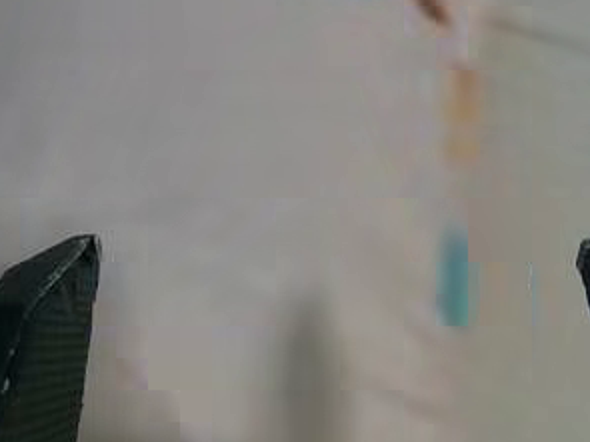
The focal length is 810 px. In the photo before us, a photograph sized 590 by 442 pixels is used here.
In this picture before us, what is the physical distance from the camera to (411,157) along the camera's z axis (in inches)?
10.48

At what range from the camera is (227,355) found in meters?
0.219

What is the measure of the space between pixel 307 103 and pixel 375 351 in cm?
8.3

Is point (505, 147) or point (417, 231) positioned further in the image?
point (505, 147)

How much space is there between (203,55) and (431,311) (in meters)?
0.111

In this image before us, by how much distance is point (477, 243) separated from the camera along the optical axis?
1.093 ft

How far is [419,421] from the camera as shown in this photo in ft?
0.745

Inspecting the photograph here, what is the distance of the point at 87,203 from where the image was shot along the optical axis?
22.7 cm

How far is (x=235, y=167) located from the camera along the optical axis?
0.238m

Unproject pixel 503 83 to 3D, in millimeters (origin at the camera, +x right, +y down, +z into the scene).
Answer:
(101, -67, 369)

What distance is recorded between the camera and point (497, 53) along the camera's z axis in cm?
37.7

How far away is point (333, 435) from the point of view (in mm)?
220

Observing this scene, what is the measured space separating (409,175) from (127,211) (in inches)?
3.75

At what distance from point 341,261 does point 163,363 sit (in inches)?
2.37

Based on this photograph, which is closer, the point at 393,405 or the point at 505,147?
the point at 393,405

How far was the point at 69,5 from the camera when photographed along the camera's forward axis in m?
0.261

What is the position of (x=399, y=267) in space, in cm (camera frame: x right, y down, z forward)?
(3.3, 1.4, 24.4)

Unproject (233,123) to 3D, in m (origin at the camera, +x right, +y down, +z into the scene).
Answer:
(-0.019, -0.032, 0.245)

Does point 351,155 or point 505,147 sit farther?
point 505,147

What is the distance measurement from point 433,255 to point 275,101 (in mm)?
72

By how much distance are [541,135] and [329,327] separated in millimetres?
180
